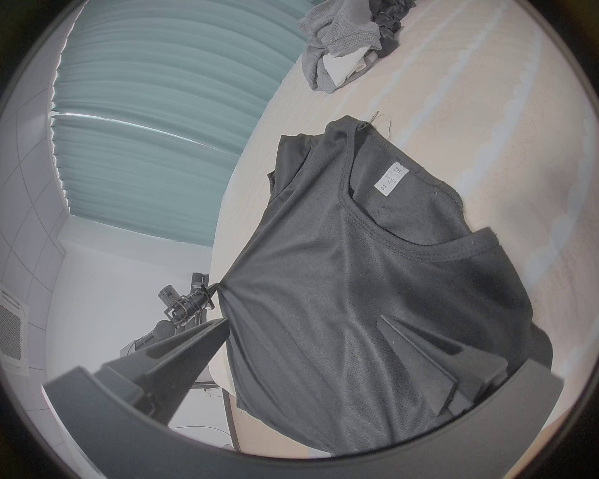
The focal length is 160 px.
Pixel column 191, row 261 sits 216.4 cm from the camera.
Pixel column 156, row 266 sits 179.9 cm from the camera.
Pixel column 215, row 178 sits 155.6 cm from the camera.
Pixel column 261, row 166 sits 51.3 cm from the camera.
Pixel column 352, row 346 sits 12.6 cm from the camera.
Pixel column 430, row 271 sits 9.3 cm from the camera.
